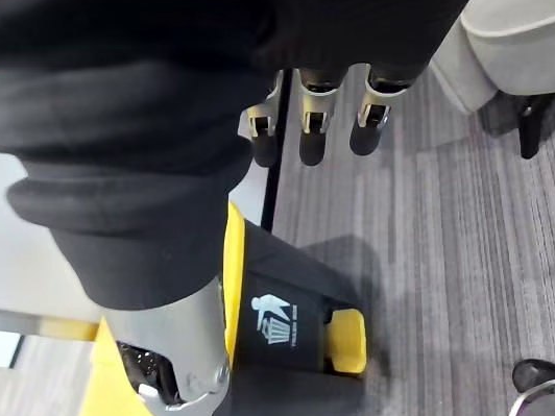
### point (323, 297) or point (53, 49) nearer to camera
point (53, 49)

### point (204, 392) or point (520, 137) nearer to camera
point (204, 392)

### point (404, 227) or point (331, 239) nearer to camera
point (404, 227)

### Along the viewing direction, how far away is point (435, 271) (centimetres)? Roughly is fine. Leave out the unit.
61

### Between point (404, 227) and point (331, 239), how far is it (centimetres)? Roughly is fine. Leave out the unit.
18

